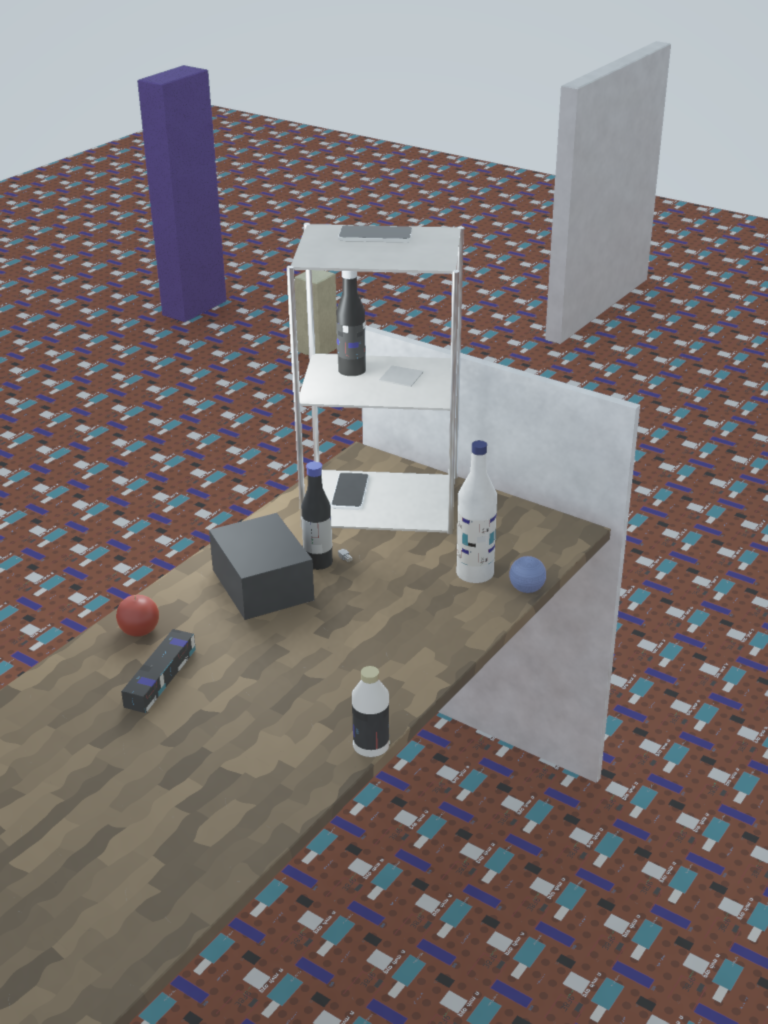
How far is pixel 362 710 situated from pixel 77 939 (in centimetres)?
57.3

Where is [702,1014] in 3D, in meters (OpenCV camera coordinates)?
(0.653, 1.030, 2.734)

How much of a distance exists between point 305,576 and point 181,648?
293 mm

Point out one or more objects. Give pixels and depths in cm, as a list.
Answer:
- box (261, 565): 257.8 cm
- tile (401, 376): 280.2 cm

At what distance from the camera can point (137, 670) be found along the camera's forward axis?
247.0cm

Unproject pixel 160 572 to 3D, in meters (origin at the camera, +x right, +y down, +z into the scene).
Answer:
(-0.683, 0.185, 4.077)

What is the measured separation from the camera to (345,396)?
2.73 meters

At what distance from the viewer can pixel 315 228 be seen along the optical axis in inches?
107.24

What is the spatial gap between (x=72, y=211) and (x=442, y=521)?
14.803 ft

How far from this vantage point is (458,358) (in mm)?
2873

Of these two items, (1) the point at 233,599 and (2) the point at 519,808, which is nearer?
(1) the point at 233,599

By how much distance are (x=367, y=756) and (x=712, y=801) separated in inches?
51.47

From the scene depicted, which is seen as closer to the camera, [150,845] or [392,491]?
[150,845]

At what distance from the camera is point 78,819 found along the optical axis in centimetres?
215.3

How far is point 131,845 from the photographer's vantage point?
2.10m

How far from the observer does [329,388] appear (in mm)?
2766

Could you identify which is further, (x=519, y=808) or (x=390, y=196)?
(x=390, y=196)

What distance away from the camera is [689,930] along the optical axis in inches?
114.74
